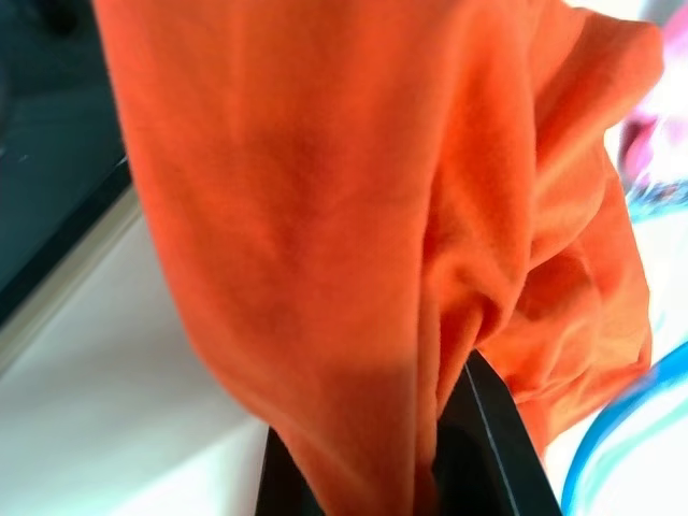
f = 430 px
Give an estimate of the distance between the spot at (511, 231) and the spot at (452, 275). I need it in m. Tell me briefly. Close to 0.012 m.
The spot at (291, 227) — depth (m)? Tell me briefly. Approximately 0.061 m.
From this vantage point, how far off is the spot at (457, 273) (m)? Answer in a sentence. It's about 0.063 m away.
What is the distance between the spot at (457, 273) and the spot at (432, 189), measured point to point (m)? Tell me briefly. Close to 0.013 m.
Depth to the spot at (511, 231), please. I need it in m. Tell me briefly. Somewhere near 0.065 m.
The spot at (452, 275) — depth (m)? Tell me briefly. Looks like 0.063 m.
